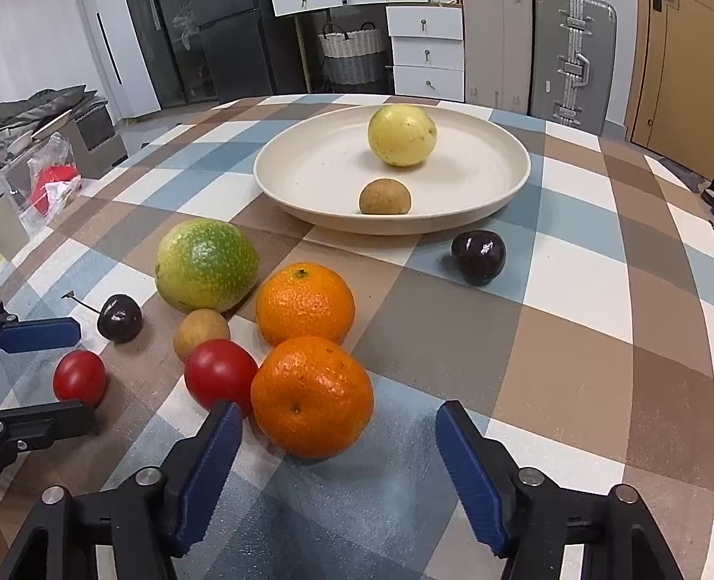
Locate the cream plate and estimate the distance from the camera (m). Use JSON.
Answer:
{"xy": [315, 174], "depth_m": 0.261}

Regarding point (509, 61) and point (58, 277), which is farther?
point (509, 61)

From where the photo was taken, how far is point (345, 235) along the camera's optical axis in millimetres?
208

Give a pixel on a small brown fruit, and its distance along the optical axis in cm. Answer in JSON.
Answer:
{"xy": [201, 331], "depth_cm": 13.7}

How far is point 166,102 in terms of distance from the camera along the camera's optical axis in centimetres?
236.3

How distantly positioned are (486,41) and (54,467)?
1748mm

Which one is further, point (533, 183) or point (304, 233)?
point (533, 183)

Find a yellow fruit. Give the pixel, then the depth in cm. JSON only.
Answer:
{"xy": [402, 135], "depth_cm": 22.7}

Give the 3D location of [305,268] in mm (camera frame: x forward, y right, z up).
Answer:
(140, -20, 8)

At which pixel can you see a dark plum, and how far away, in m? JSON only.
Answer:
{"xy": [478, 256], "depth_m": 0.161}

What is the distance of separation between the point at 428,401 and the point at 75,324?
197 millimetres

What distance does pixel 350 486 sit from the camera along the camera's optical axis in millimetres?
110

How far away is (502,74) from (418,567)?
1.70 m

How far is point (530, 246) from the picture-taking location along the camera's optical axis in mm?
189

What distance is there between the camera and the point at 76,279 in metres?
0.22

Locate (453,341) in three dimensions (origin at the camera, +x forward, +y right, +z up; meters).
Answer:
(0.150, 0.042, -0.022)

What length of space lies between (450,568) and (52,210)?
2.798 feet

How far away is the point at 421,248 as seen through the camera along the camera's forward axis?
0.635 ft

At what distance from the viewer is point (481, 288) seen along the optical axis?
0.555 ft

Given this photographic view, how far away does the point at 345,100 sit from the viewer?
16.28 inches

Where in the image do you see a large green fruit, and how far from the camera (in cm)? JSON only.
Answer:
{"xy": [206, 264], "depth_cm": 14.4}

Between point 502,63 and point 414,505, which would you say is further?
point 502,63
